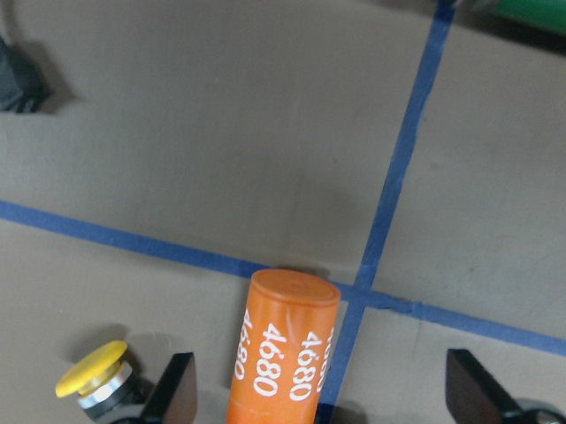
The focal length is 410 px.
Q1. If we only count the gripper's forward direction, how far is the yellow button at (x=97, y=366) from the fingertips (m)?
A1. 0.033

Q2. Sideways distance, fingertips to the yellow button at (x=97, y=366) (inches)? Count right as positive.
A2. -4.0

